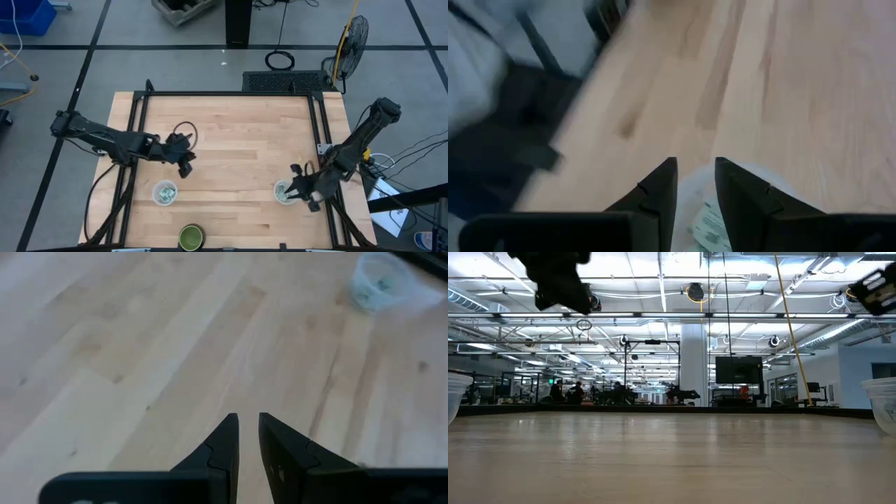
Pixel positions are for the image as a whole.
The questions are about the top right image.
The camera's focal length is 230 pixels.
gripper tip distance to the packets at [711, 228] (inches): 4.6
